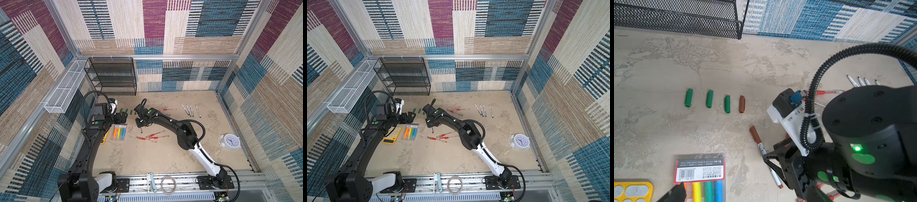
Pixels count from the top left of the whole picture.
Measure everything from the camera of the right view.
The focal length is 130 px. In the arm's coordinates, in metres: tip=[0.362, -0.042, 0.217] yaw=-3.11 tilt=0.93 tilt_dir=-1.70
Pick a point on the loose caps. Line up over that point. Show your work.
Loose caps: pixel (709, 99)
Going straight down, the gripper lands at: (726, 187)
Gap right in the image ≈ -0.052 m
Gap up in the image ≈ 0.180 m
Image right, in the arm's axes = (cos(yaw), sin(yaw)) = (cos(-3.11), sin(-3.11)) = (-1.000, -0.032)
Image up, in the arm's axes = (-sin(yaw), cos(yaw)) = (0.032, -1.000)
Move = gap right * image right + gap up * image up = -0.052 * (-1.000, -0.032) + 0.180 * (0.032, -1.000) = (0.058, -0.178) m
New position = tip + move = (0.362, -0.042) + (0.058, -0.178) = (0.420, -0.220) m
Length of the move = sqrt(0.058^2 + (-0.178)^2) = 0.187 m
Lined up before the move (within 0.02 m)? 0.187 >= 0.02, so no
